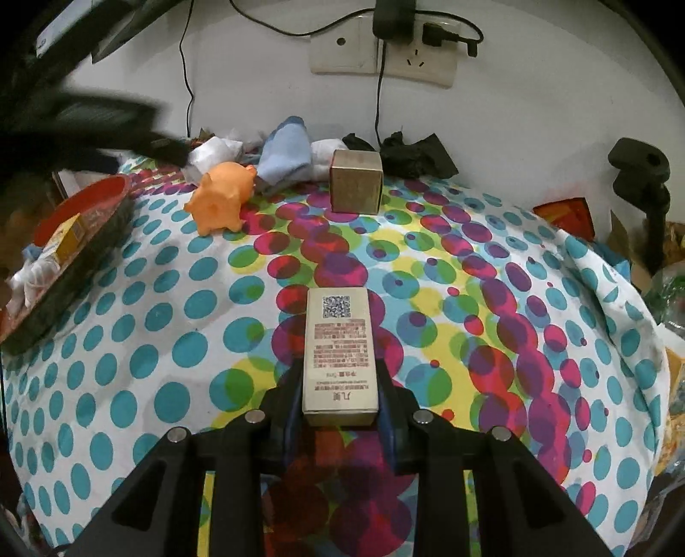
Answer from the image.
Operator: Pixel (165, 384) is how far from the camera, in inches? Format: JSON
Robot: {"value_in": 4.8}
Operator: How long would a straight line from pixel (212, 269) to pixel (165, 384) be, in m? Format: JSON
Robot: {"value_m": 0.092}
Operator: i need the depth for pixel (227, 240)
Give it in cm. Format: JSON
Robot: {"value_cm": 20.2}
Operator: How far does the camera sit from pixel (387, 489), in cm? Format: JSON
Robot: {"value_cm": 9.2}
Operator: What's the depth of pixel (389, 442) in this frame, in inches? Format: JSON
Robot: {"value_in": 2.7}
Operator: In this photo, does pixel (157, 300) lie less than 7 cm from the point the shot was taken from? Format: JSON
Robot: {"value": false}
